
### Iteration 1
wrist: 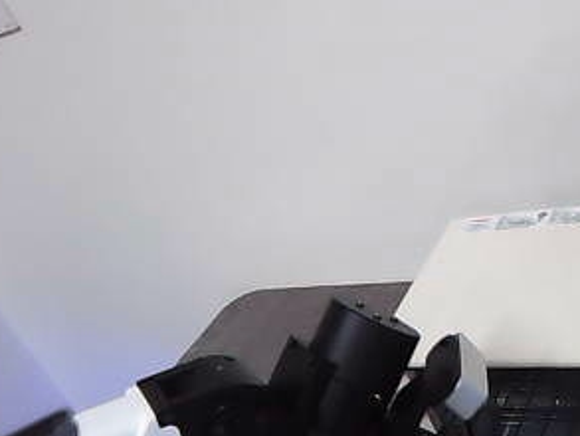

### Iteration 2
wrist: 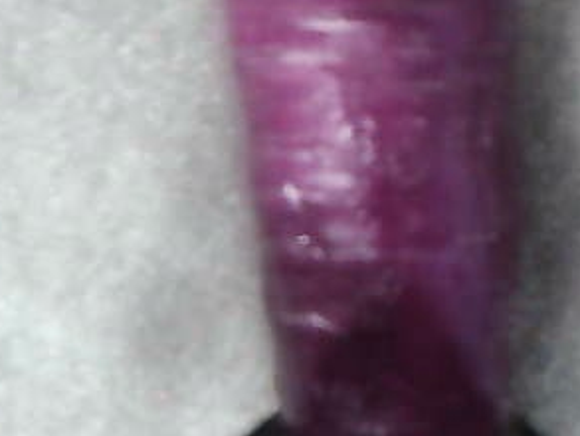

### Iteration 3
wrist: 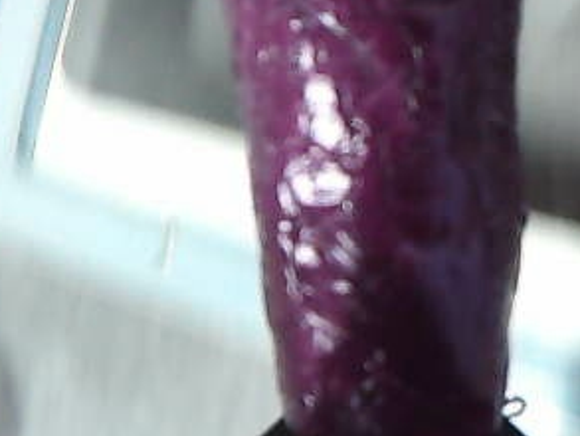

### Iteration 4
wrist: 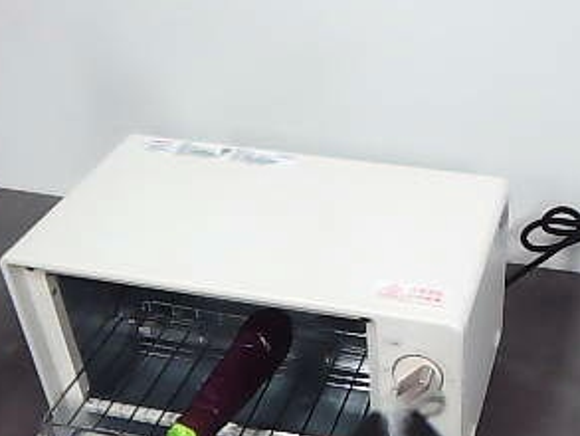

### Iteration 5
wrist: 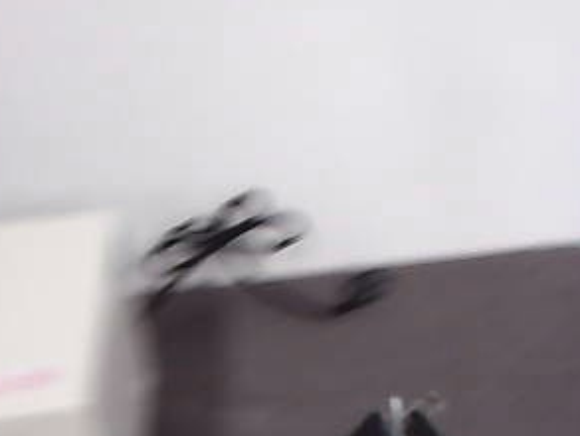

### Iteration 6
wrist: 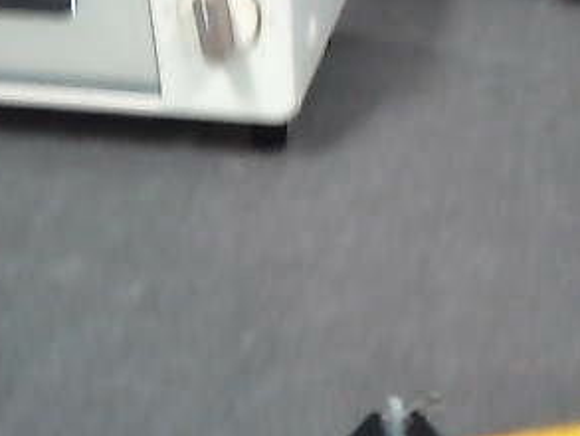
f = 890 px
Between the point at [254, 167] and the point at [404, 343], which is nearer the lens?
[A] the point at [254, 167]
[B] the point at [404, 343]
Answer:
B
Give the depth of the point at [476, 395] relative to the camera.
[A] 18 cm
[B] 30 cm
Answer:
B
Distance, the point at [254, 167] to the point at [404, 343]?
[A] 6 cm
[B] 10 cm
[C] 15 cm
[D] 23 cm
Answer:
C
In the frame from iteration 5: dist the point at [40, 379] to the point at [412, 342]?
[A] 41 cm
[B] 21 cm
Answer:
A
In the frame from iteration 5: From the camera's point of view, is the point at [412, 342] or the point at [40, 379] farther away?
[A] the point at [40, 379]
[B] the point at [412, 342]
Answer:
B
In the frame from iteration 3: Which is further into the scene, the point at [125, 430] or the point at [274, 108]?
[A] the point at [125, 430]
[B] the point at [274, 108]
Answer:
A
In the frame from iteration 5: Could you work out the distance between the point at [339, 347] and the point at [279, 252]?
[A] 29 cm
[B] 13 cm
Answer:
B
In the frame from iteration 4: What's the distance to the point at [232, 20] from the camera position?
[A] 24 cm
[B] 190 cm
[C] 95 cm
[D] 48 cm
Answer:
C
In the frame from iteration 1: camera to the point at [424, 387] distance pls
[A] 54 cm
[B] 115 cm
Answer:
A
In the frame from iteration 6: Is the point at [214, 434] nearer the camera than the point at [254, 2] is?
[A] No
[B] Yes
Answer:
B
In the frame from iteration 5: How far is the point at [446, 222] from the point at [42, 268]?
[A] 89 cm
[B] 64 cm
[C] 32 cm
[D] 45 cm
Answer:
D
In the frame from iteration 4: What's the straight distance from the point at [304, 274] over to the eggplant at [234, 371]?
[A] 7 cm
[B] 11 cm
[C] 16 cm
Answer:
B
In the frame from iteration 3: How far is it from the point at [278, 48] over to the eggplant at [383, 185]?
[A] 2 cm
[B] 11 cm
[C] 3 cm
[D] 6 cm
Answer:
A
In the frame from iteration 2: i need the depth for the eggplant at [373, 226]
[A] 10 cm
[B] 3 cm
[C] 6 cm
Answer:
A
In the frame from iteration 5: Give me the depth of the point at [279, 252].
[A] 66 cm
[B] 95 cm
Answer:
B
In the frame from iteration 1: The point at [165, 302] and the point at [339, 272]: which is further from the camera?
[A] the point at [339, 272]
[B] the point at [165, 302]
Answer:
B
